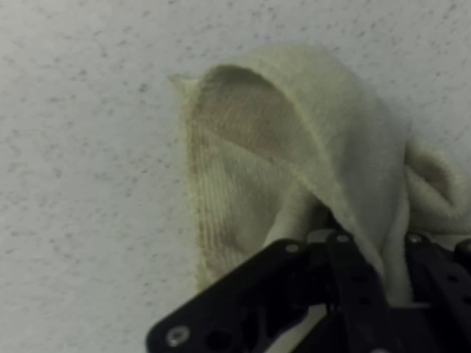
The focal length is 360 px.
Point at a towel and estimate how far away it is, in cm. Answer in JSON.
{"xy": [303, 151], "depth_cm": 14.1}
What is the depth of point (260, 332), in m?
0.10
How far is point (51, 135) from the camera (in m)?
0.15
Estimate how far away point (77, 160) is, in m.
0.16
